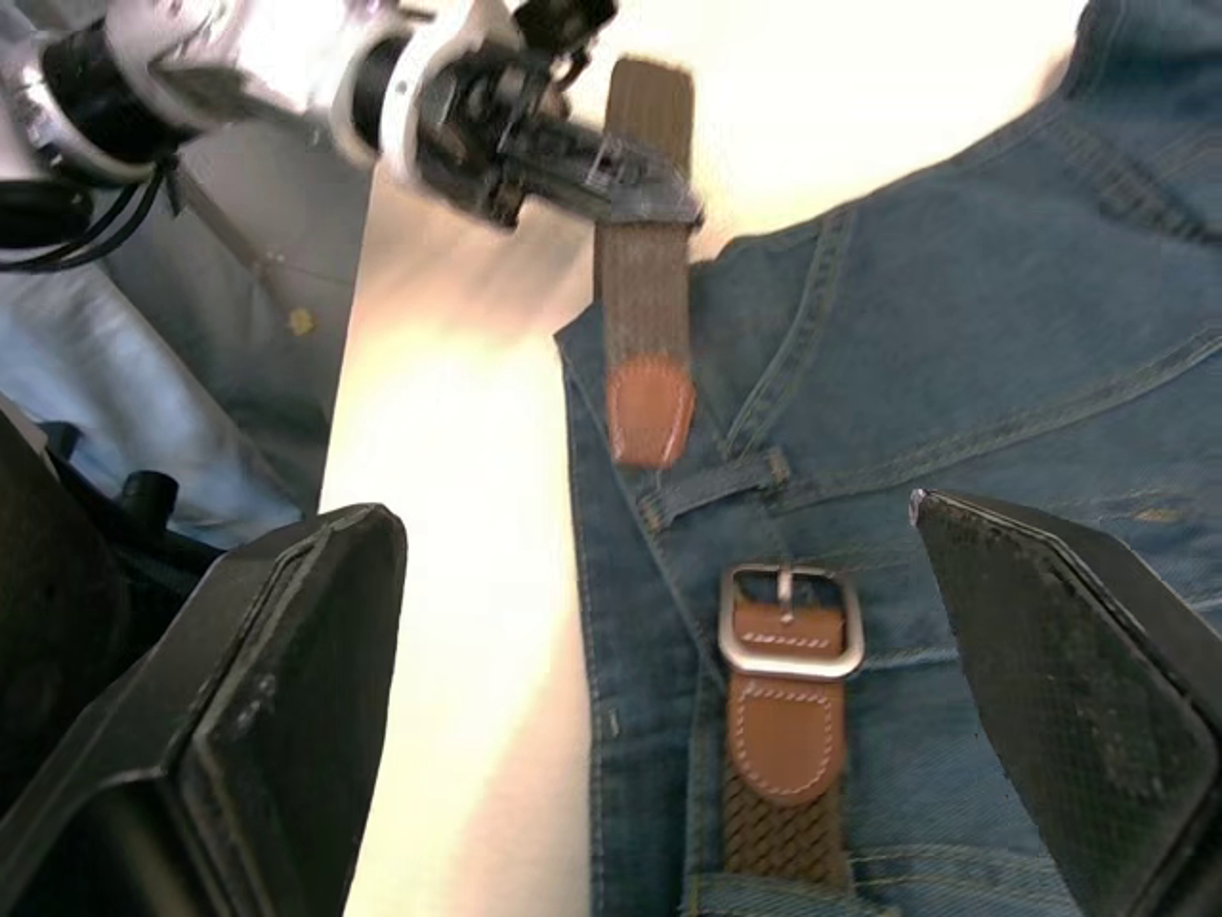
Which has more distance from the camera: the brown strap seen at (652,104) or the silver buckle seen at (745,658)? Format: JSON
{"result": "brown strap"}
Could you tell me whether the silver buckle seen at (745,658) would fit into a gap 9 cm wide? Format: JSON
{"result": true}
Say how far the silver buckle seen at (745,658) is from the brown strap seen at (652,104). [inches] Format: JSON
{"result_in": 8.5}
